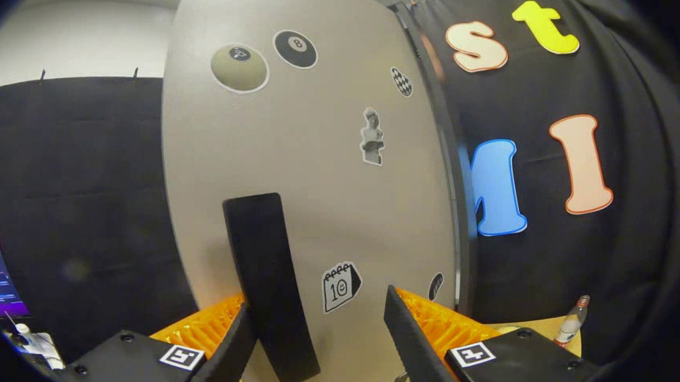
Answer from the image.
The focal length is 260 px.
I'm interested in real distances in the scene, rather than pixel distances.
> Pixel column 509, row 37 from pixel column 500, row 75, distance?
about 7.1 inches
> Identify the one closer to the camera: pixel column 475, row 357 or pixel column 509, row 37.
pixel column 475, row 357
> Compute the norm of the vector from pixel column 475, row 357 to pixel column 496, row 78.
about 33.3 inches
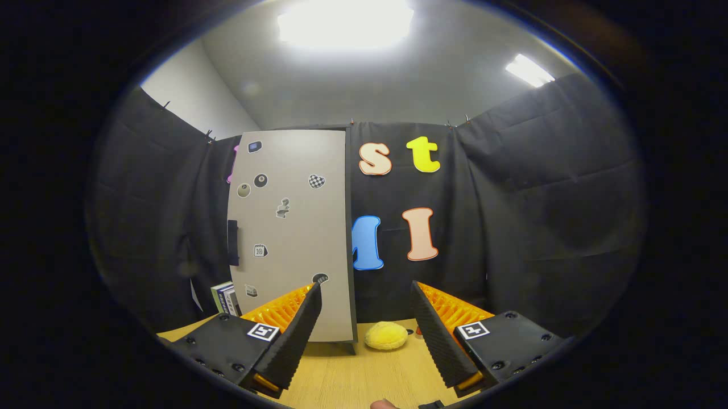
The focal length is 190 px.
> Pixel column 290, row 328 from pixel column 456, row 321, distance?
about 3.6 inches
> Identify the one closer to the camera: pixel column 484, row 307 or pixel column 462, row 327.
pixel column 462, row 327
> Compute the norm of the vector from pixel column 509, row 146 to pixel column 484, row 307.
about 35.7 inches
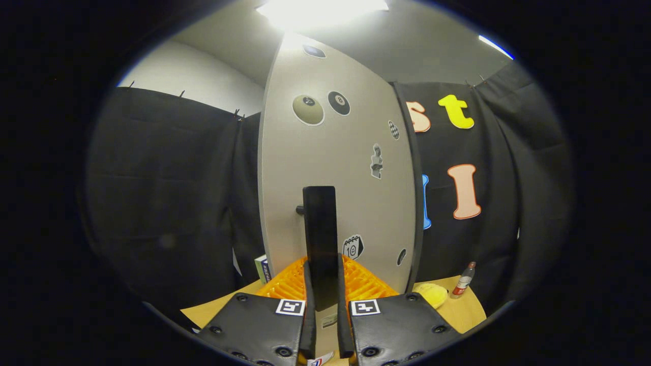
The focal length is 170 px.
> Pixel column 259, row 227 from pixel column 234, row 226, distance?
about 6.7 inches
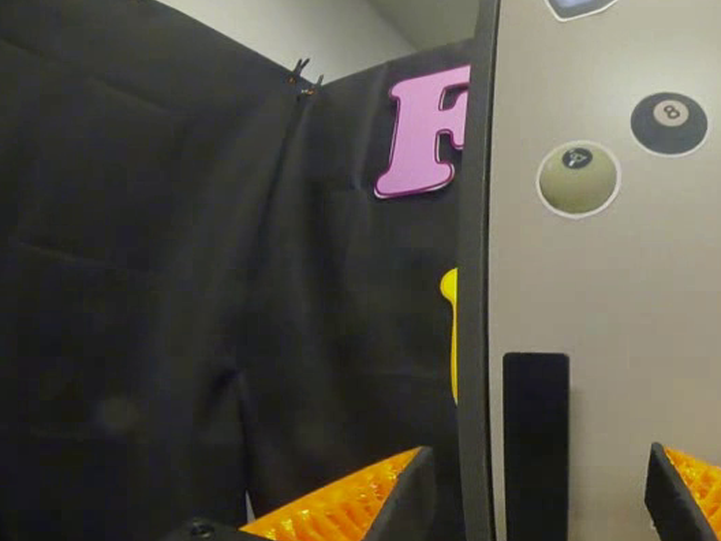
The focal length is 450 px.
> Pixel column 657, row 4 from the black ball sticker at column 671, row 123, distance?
about 4.4 inches
